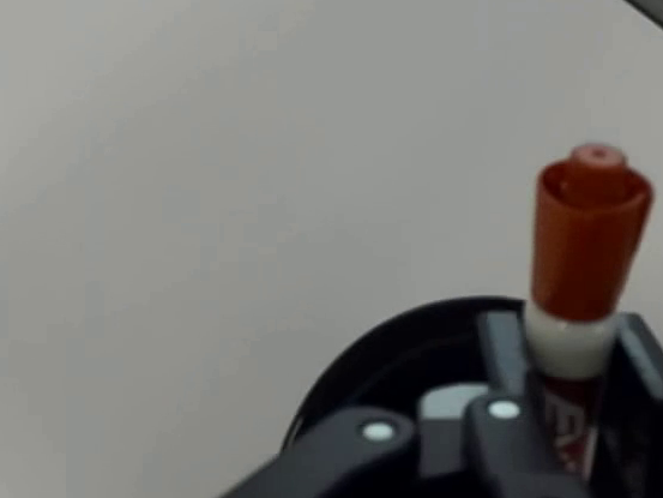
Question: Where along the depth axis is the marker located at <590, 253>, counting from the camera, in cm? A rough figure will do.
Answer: 14 centimeters, roughly.

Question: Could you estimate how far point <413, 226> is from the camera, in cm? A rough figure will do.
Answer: Estimated at 32 centimeters.

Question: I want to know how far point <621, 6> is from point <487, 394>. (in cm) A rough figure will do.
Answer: Roughly 29 centimeters in a straight line.

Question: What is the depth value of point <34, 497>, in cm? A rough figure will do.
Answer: About 28 centimeters from the camera.

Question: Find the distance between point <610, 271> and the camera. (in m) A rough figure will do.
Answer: I'd say 0.15 meters.

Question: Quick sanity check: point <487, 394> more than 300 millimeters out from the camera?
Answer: No.

